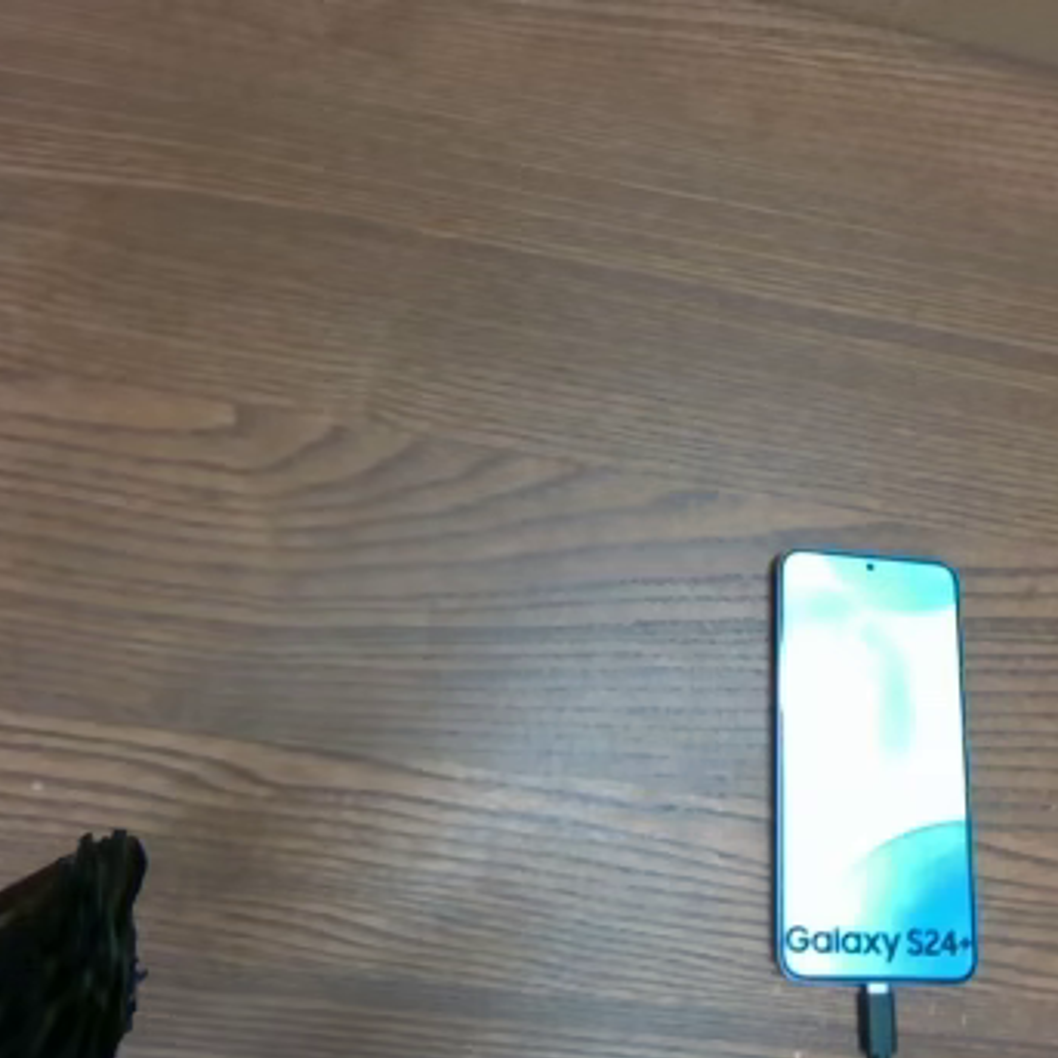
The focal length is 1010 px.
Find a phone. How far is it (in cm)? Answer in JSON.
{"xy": [877, 846], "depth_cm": 36.5}
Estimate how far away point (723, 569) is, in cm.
39.3
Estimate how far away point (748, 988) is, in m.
0.351
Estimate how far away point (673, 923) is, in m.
0.353
